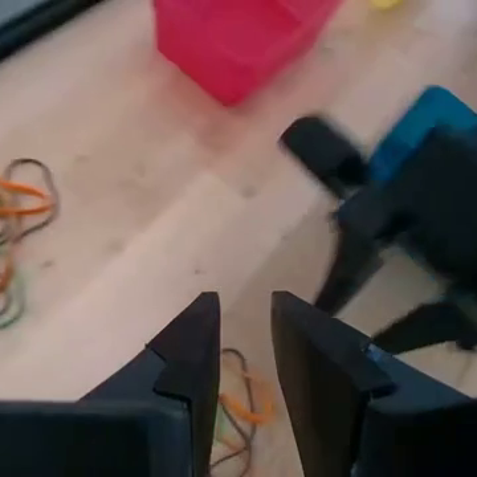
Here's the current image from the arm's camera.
By how much should the gripper move forward to bring its tips level with the red basket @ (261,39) (metres)? Tell me briefly.
0.416 meters forward.
Robot, how far up or down in your own frame do you need to shift to line up with the red basket (metres)? Tell me briefly.
Approximately 0.105 meters up.
Does reaching the red basket mean moving the hand left or right? Tell me briefly.
My answer: right.
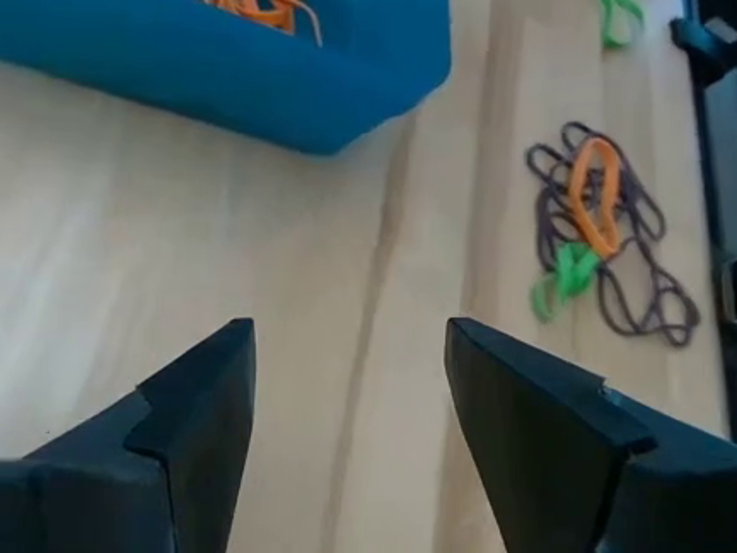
By how much should the gripper move forward to bring its tips level with the cut-off blue basket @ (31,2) (metres)? Tell me briefly.
0.088 meters forward.
Robot, how far up or down in your own frame do you need to shift to line up with the cut-off blue basket (metres)? Tell me briefly.
Approximately 0.071 meters up.
Does reaching the cut-off blue basket mean moving the hand left or right? Tell me briefly.
My answer: left.
